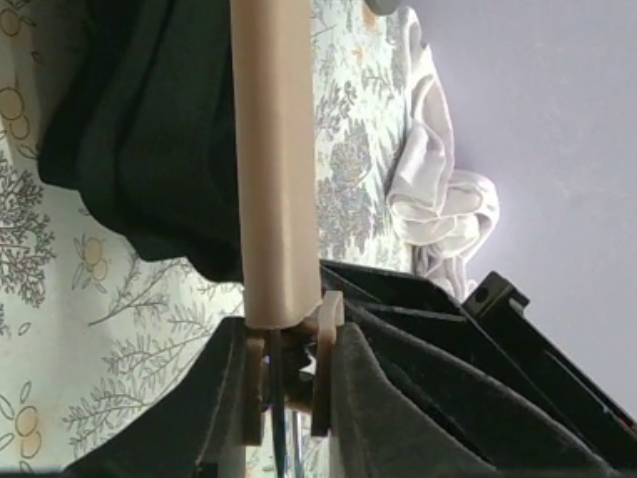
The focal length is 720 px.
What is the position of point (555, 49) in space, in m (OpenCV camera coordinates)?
(0.242, -0.194, 0.738)

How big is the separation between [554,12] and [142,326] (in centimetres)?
60.4

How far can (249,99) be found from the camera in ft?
0.416

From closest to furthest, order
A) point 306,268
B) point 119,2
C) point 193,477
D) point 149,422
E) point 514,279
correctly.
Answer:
point 193,477 → point 149,422 → point 306,268 → point 119,2 → point 514,279

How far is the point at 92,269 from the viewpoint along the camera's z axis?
0.249 meters

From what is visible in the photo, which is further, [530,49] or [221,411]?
[530,49]

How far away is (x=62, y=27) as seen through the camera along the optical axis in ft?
0.764

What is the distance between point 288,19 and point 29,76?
12.4 centimetres

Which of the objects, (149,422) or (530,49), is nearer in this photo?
(149,422)

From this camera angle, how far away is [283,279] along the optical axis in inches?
5.20

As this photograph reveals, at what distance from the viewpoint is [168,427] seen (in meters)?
0.088

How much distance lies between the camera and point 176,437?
0.084m

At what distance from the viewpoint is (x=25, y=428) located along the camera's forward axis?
0.711ft

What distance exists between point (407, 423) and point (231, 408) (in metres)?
0.024

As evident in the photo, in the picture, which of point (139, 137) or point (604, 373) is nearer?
point (139, 137)

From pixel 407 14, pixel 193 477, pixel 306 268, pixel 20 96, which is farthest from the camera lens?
pixel 407 14

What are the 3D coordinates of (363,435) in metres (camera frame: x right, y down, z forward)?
(0.005, 0.023, 0.086)

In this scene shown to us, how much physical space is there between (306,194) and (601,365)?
77.8 centimetres

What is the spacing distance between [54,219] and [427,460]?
18.3 cm

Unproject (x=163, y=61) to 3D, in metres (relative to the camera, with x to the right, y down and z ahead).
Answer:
(-0.043, -0.049, 0.195)

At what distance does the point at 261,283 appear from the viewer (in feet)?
0.433

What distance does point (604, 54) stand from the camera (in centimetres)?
72.5
